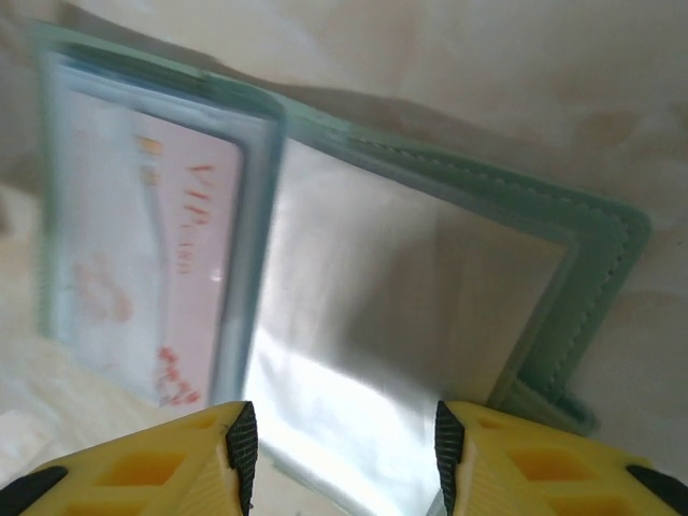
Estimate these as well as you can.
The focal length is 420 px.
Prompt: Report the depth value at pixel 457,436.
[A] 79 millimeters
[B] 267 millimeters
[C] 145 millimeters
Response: A

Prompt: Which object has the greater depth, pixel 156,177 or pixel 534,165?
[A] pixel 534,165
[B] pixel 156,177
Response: B

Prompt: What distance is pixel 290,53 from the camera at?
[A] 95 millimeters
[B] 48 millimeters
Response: A

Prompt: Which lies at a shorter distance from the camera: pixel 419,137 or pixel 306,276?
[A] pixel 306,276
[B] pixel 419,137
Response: B

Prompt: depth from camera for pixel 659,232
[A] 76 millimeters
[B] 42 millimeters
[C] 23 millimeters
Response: A

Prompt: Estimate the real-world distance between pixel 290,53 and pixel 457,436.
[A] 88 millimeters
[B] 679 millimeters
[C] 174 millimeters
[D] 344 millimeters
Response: A

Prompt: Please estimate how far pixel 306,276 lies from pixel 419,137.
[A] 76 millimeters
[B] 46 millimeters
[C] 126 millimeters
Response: B

